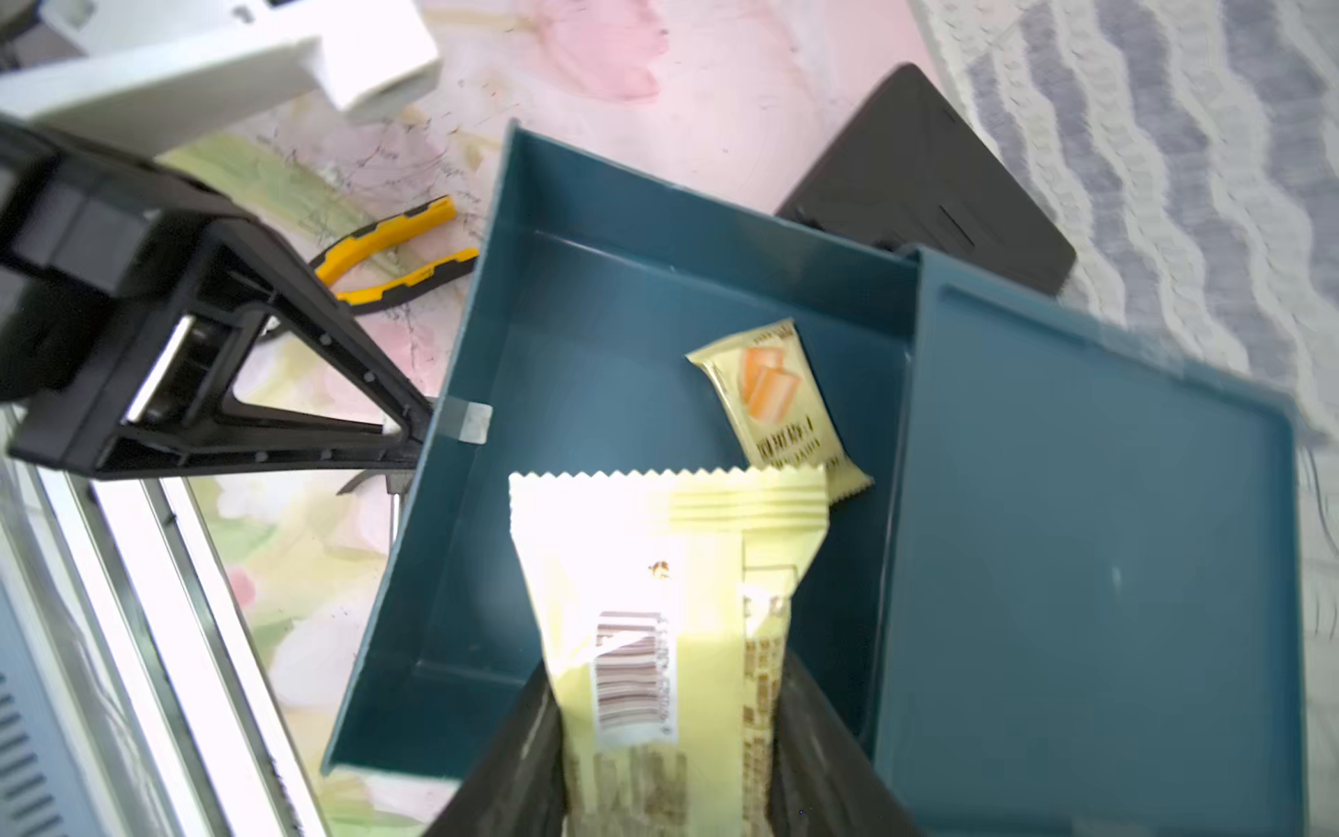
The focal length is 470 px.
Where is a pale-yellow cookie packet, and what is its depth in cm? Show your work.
Location: (755, 364)
Opposite edges: (739, 440), (821, 399)
Apparent size = √((821 - 739)² + (440 - 399)²) = 92 px
Physical size ≈ 4.1 cm
Depth = focal length · physical size / apparent size = 470 · 4.1 / 92 = 20.9 cm
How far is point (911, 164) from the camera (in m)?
0.376
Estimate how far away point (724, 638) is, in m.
0.070
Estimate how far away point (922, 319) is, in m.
0.163
